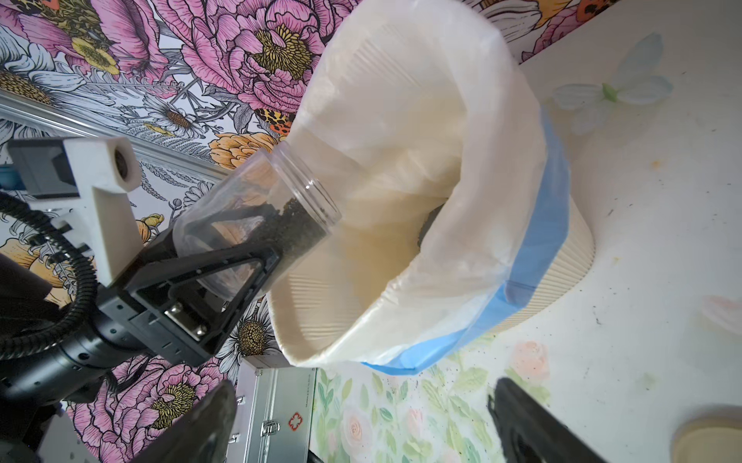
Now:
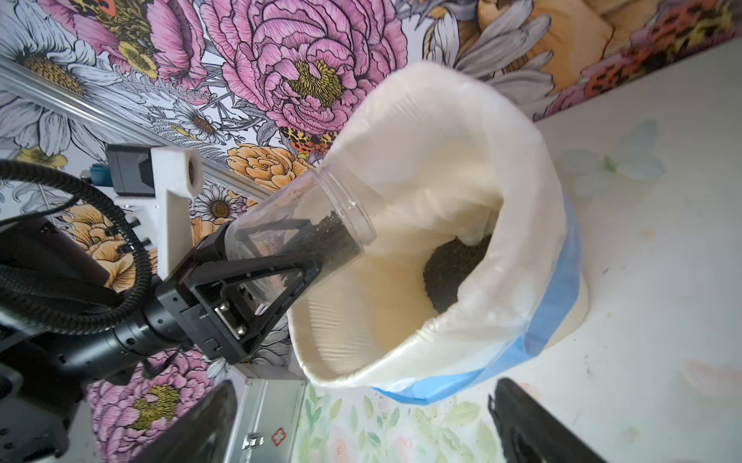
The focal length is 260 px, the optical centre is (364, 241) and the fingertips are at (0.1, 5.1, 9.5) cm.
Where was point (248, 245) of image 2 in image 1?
[204, 237]
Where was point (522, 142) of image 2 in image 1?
[481, 49]
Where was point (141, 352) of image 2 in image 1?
[98, 365]
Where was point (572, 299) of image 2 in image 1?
[560, 237]
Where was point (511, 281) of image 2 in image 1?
[480, 221]
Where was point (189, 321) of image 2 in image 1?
[141, 328]
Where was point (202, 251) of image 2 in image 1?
[151, 251]
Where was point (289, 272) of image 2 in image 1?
[247, 263]
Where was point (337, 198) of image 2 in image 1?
[292, 177]
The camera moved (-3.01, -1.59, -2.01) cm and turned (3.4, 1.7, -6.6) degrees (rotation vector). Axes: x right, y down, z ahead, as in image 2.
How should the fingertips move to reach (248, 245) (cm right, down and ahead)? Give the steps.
In image 1: (204, 237)
Lens distortion: small
With the camera's turn undone = (204, 237) rotated by (-3.4, -1.7, 6.6) degrees = (194, 233)
Parallax in x = 194 - 248 = -54 px
Pixels from centre = 194 - 364 = -170 px
Depth = (focal length * move right - pixels from centre * move ahead) / parallax = (260 * (-3.01) - (-170) * (-2.01)) / (-54) = (-782.6 - 341.7) / (-54) = -1124.3 / (-54) = 20.8 cm
Right of the camera = (x - centre x) * depth / focal length = (248 - 364) * 20.8 / 260 = -9.3 cm
Down from the camera = (y - centre y) * depth / focal length = (245 - 241) * 20.8 / 260 = 0.3 cm
From the fingertips = (right, down, depth) - fingertips = (-9.3, 0.3, 20.8) - (0.1, 5.1, 9.5) = (-9.4, -4.8, 11.3) cm
Between the fingers? no
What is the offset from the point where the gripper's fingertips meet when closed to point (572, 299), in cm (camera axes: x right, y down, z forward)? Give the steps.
In image 1: (560, 237)
Lens distortion: small
With the camera's turn undone = (560, 237) rotated by (-3.4, -1.7, 6.6) degrees = (547, 274)
Parallax in x = 547 - 572 = -25 px
Pixels from centre = 547 - 364 = 183 px
Depth = (focal length * move right - pixels from centre * move ahead) / parallax = (260 * (-3.01) - 183 * (-2.01)) / (-25) = (-782.6 - (-367.83)) / (-25) = -414.77 / (-25) = 16.6 cm
Right of the camera ≈ 13.3 cm
Down from the camera ≈ 3.4 cm
From the fingertips = (right, down, depth) - fingertips = (13.3, 3.4, 16.6) - (0.1, 5.1, 9.5) = (13.2, -1.7, 7.1) cm
Between the fingers? no
